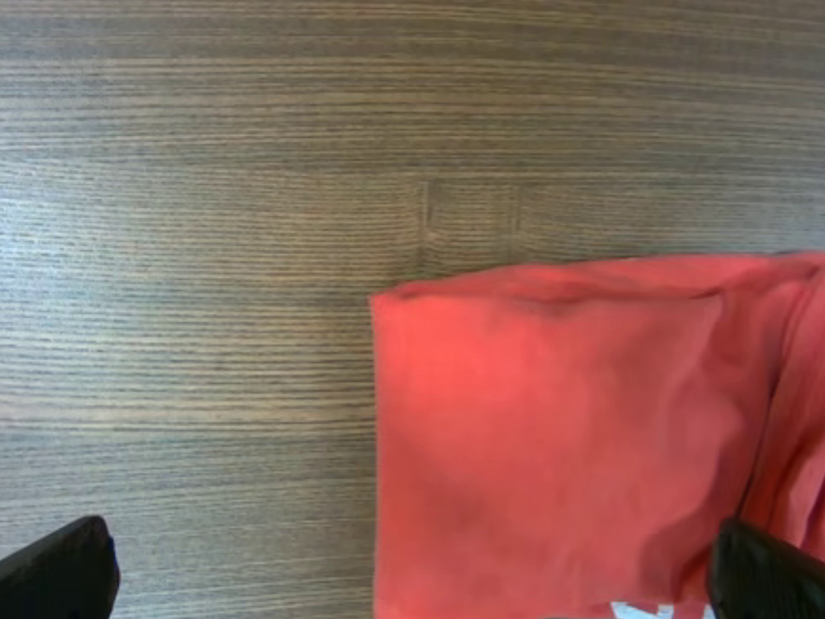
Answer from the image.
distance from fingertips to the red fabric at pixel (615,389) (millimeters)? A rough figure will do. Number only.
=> 168
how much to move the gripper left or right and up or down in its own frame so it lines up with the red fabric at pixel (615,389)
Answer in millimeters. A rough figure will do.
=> right 79; down 55
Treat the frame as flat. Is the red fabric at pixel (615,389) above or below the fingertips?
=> above
